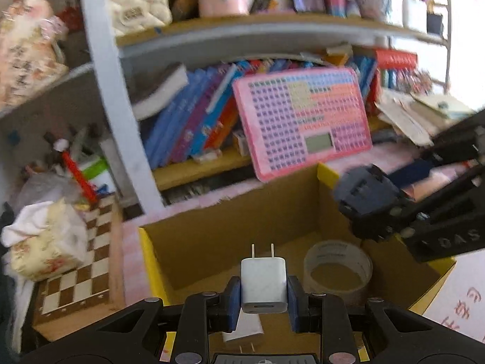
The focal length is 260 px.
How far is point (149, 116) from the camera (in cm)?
48.3
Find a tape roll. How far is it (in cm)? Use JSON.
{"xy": [331, 251], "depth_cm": 33.6}
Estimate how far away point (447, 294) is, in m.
0.287
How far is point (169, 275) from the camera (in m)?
0.314
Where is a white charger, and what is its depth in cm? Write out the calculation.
Location: (262, 275)
Opposite edges: (262, 257), (264, 313)
Size in the image = √((264 - 262)² + (313 - 257)²) = 56 px
True size ≈ 3.1 cm
Distance from the camera = focal length · true size / size in the image = 260 · 3.1 / 56 = 14.4 cm
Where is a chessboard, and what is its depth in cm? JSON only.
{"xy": [75, 299], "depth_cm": 27.0}
